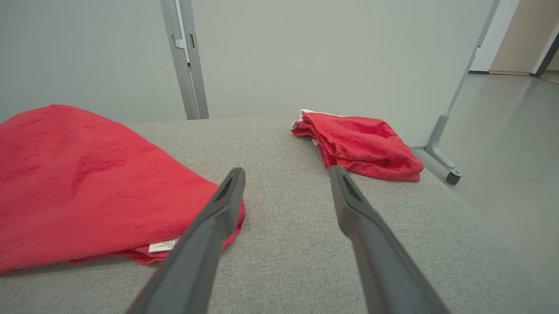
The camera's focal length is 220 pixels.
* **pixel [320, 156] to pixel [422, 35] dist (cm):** 66
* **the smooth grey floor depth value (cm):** 113
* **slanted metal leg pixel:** [438, 132]
